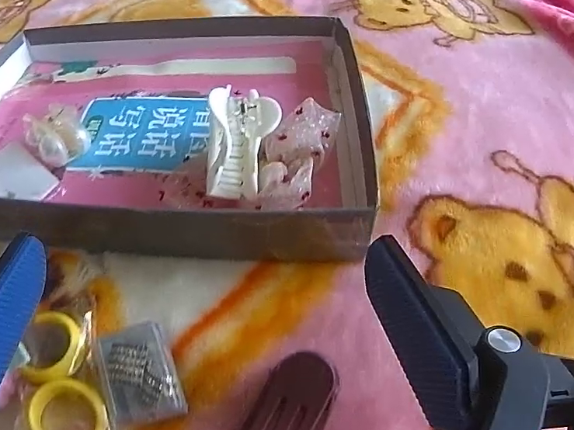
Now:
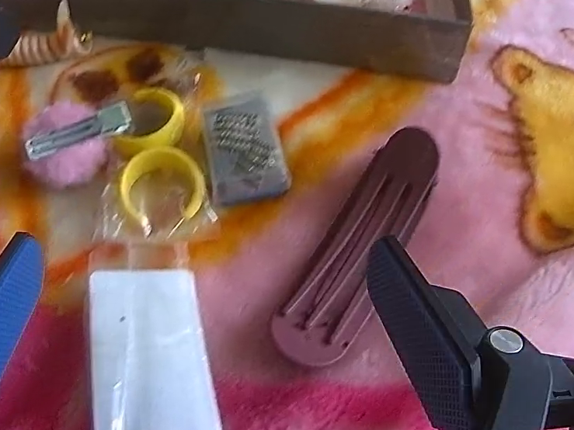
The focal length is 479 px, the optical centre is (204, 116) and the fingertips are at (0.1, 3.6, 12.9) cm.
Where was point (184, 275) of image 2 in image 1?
out of view
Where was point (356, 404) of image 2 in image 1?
out of view
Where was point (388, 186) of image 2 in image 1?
[283, 409]
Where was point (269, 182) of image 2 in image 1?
[165, 410]
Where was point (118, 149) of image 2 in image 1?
[25, 377]
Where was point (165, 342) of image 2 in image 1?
out of view
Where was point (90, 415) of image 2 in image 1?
out of view
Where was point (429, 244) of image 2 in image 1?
out of view
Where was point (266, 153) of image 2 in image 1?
[159, 385]
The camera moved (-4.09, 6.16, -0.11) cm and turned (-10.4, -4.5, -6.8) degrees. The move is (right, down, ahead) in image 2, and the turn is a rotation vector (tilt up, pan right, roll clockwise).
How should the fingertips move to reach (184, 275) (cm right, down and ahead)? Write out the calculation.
Same point in image 1: out of view, so can't triangulate
Depth by eye ≈ 17.1 cm
Right of the camera ≈ -0.7 cm
Down from the camera ≈ 5.9 cm
Offset = (right, down, depth) - fingertips = (-0.7, 5.9, 17.1) - (0.1, 3.6, 12.9) = (-0.8, 2.3, 4.2) cm
If I closed now, would that point be between the fingertips? no
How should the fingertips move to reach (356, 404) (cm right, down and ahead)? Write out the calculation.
Same point in image 1: out of view, so can't triangulate
Depth by eye ≈ 12.7 cm
Right of the camera ≈ 4.9 cm
Down from the camera ≈ 9.2 cm
Offset = (right, down, depth) - fingertips = (4.9, 9.2, 12.7) - (0.1, 3.6, 12.9) = (4.8, 5.6, -0.2) cm
If I closed now, would that point be between the fingertips? no
